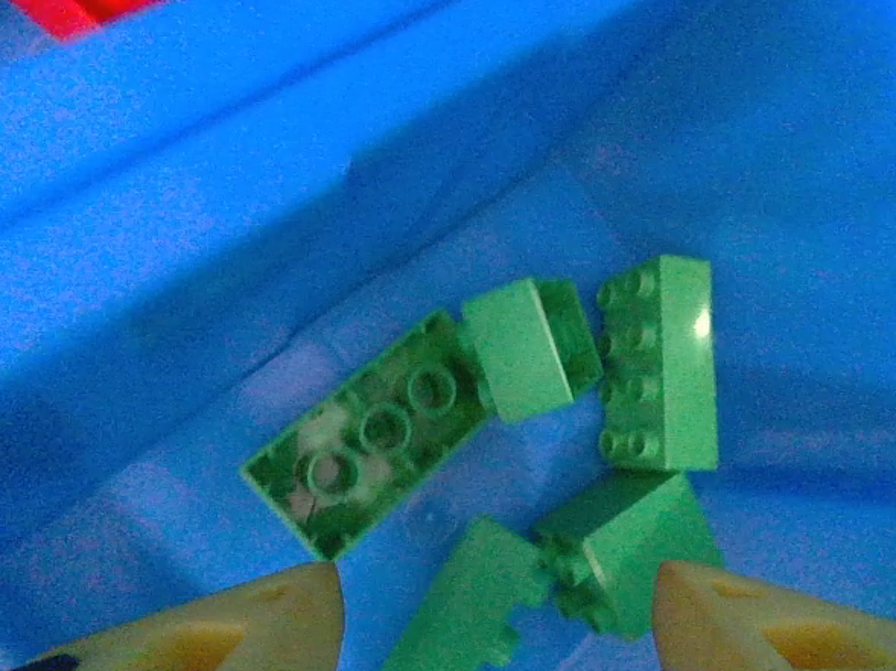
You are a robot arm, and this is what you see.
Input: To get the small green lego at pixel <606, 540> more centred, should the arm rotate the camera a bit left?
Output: no
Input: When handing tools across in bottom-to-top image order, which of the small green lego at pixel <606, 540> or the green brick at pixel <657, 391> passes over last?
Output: the green brick
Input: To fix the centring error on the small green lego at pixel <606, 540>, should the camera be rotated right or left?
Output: right
